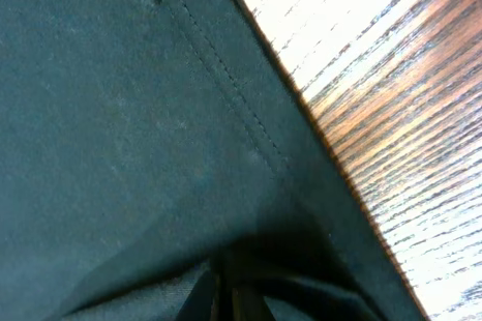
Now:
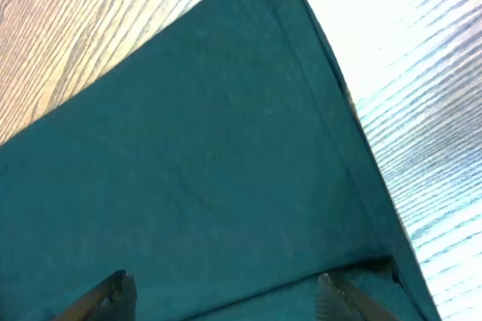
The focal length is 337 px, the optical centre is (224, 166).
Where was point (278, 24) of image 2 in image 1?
out of view
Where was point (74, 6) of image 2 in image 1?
out of view
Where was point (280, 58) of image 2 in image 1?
out of view
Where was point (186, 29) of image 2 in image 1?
out of view
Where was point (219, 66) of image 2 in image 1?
out of view
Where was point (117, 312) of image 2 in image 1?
on the gripper
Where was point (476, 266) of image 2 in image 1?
out of view
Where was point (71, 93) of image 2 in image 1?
out of view
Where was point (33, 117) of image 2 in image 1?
out of view
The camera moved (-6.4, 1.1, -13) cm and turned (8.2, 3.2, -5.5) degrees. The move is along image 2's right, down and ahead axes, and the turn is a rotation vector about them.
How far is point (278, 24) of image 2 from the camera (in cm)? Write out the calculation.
In image 1: out of view, so can't triangulate
Depth ≈ 22.5 cm
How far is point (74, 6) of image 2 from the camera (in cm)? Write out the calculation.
In image 1: out of view, so can't triangulate
Depth ≈ 29.0 cm
